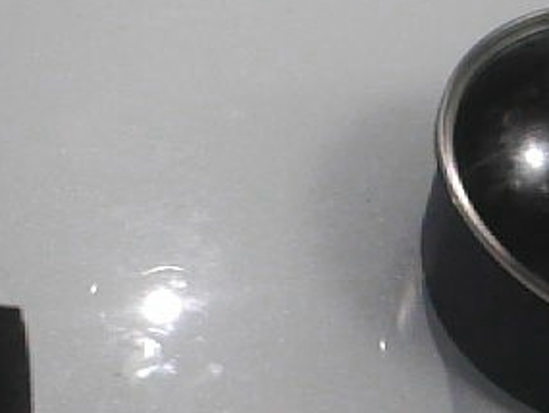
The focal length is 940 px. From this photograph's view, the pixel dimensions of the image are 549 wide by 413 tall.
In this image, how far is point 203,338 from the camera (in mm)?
406

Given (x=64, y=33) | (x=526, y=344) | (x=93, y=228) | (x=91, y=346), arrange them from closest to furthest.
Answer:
(x=526, y=344), (x=91, y=346), (x=93, y=228), (x=64, y=33)

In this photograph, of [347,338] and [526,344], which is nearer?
[526,344]

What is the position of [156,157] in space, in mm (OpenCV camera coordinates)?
(-57, -24, 462)

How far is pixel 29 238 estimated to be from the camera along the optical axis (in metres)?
0.434

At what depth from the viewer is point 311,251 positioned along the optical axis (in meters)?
0.431

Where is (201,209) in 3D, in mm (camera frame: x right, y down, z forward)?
(-34, 1, 444)

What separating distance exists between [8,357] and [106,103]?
393mm

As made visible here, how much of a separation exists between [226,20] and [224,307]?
0.181 metres

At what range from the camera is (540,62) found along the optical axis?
0.381 metres

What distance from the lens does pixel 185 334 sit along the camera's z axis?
0.407m

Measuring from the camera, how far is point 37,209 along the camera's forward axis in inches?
17.44

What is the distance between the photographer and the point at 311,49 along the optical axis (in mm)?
507

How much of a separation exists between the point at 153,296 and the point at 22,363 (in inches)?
12.39

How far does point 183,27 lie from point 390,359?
0.222 meters

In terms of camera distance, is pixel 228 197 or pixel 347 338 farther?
pixel 228 197

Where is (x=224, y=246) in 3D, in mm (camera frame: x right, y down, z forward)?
(-23, 18, 432)

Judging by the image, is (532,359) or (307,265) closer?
(532,359)

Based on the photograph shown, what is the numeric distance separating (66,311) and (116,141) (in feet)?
0.313

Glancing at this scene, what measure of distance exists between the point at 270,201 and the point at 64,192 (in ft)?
0.317

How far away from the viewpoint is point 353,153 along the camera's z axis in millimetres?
464

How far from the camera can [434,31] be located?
0.517 meters

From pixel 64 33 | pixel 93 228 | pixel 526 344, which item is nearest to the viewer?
pixel 526 344
